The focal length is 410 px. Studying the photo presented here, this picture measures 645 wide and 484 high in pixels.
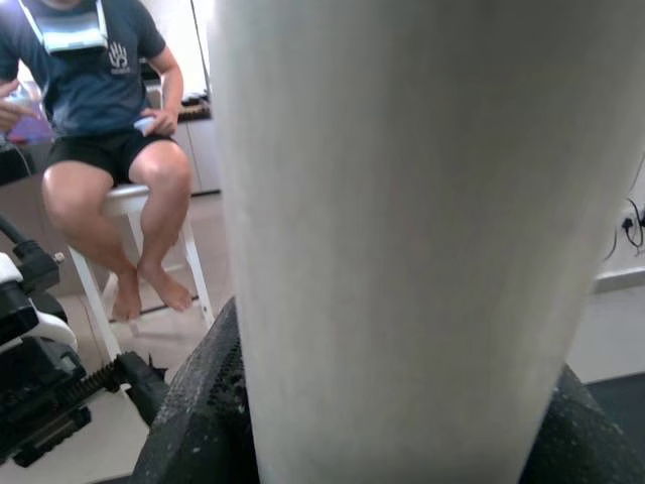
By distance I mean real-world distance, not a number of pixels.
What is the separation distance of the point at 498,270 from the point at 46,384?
229mm

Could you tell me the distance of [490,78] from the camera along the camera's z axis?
0.125 ft

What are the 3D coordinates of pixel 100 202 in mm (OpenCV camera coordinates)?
(-593, -109, 1084)

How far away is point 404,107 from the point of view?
0.040 meters

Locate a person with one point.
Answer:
[100, 152]

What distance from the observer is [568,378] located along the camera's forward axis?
0.225 ft

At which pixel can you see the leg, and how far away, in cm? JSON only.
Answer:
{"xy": [404, 202], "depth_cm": 4.3}

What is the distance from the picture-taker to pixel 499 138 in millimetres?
40

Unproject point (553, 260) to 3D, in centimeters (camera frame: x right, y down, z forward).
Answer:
(2.7, 0.2, 4.9)

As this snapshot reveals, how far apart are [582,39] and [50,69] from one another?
1459 millimetres

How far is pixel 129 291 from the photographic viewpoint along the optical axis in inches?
47.53

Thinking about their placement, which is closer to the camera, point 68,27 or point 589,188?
point 589,188

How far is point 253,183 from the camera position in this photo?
49 mm

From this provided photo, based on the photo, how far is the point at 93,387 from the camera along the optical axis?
212mm

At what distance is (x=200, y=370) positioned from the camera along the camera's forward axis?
6.5 cm

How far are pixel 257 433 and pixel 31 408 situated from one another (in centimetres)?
19.6

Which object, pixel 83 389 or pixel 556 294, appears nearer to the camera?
pixel 556 294

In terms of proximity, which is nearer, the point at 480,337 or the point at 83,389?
the point at 480,337
